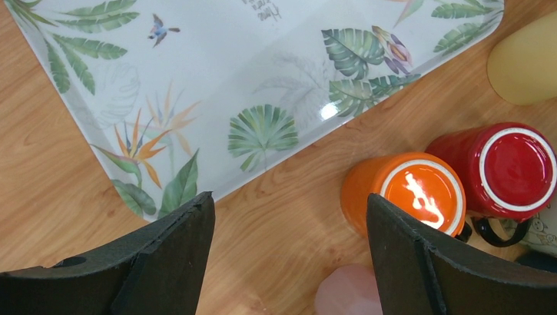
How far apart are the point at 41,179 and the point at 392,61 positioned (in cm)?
37.1

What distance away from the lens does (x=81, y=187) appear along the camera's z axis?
328 mm

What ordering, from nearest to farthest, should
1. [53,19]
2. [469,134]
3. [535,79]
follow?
[469,134] → [535,79] → [53,19]

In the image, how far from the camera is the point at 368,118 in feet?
1.143

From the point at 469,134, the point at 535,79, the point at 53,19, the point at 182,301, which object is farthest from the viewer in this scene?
the point at 53,19

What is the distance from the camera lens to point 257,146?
33.5 centimetres

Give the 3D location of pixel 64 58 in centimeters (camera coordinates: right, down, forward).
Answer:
(-21.0, -9.7, 33.3)

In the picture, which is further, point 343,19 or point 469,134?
point 343,19

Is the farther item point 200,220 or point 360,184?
point 360,184

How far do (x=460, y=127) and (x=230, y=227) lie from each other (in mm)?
267

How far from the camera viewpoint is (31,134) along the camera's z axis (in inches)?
12.98

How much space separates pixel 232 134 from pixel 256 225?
0.094 metres

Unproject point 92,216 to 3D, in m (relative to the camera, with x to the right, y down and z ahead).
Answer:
(-0.179, 0.057, 0.326)

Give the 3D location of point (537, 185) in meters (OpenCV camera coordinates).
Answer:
(0.215, 0.023, 0.263)

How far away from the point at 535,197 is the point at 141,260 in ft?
1.003

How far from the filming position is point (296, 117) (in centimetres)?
33.9

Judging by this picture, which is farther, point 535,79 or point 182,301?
point 535,79

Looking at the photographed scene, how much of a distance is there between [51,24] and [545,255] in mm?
553

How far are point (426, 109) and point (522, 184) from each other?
0.123m

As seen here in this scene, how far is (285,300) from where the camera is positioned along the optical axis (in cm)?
32.8

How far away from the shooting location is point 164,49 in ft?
1.107

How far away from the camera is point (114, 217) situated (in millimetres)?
327

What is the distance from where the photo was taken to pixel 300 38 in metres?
0.344
